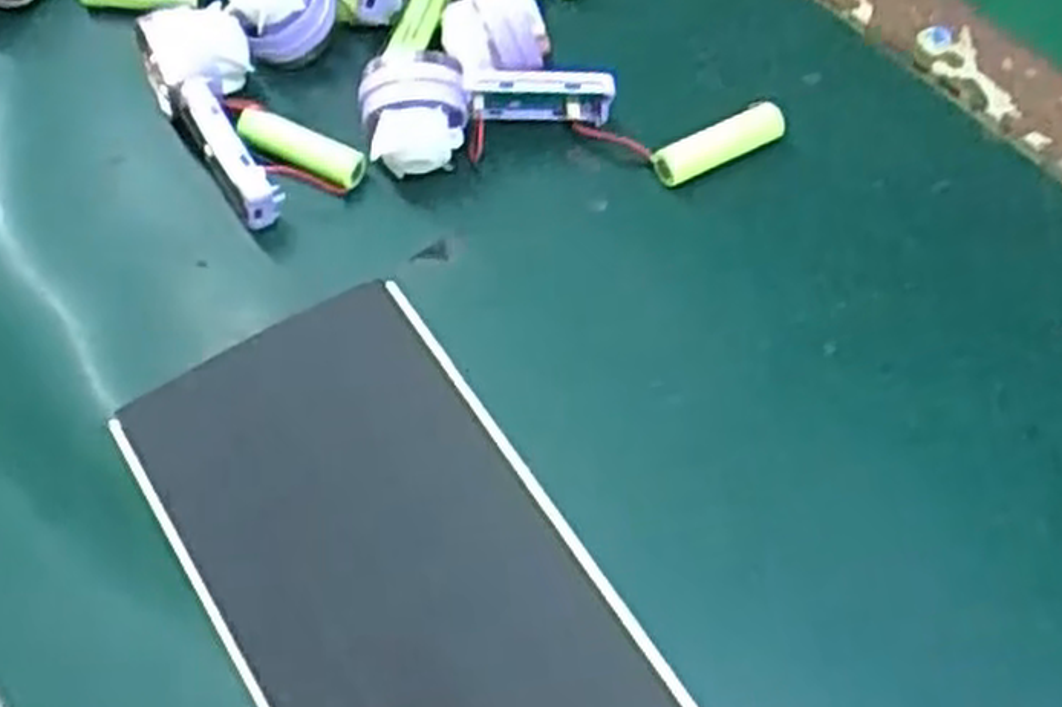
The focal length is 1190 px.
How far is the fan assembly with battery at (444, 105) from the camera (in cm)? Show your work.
Opposite edges: (360, 113), (786, 129)
True span ~ 15.7 cm
Span in pixels = sqrt((786 - 360)**2 + (129 - 113)**2) = 426 px
Depth = focal length * true span / span in pixels = 1190 * 15.7 / 426 = 43.9 cm
